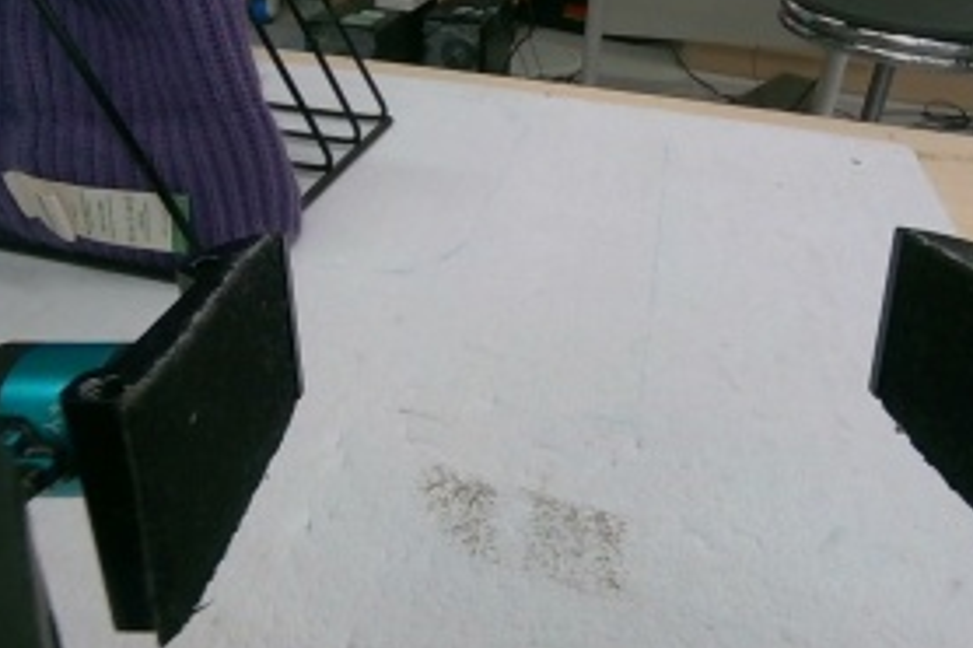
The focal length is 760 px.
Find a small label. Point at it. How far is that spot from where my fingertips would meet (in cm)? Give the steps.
Where the fingertips would meet: pixel (567, 302), depth ≈ 11.2 cm
Small label: pixel (117, 218), depth ≈ 25.8 cm
Forward = object depth - fingertip depth = 25.8 - 11.2 = 14.6 cm
Right of the fingertips ≈ -14.2 cm
Down from the fingertips ≈ -1.8 cm
Total distance = √(forward² + right² + down²) = √(14.6² + (-14.2)² + (-1.8)²) = 20.4 cm
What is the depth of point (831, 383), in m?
0.236
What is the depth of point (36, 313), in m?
0.247
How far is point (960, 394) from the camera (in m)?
0.087
